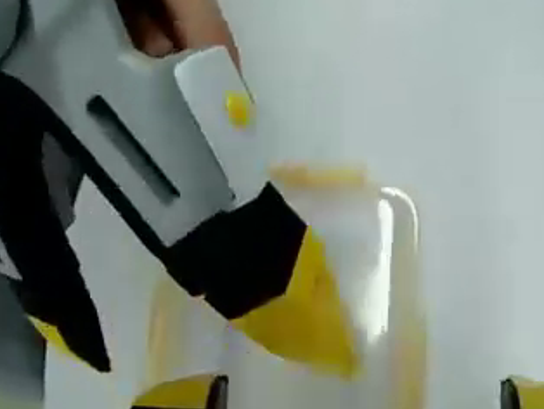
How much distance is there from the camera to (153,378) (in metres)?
0.22

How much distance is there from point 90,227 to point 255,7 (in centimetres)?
26.5

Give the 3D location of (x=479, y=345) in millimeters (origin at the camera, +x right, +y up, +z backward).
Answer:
(110, -78, -167)

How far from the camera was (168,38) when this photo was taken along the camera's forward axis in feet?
0.27

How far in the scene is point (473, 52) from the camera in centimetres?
24.4

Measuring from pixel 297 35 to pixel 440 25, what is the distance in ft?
0.42

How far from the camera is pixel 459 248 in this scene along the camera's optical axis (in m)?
0.19

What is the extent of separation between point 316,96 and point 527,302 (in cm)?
20.4

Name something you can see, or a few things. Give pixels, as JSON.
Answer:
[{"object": "clear container", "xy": [305, 389]}]

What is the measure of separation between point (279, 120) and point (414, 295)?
15.7 centimetres

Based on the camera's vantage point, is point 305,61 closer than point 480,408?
No

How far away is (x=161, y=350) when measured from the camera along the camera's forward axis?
0.23 meters

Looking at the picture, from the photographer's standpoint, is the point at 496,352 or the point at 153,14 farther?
the point at 496,352

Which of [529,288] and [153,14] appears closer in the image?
[153,14]

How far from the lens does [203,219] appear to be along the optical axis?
0.07 meters

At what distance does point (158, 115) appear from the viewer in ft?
0.19

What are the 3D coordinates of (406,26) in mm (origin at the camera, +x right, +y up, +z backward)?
(107, 155, -274)

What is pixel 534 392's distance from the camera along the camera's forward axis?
2.99 inches
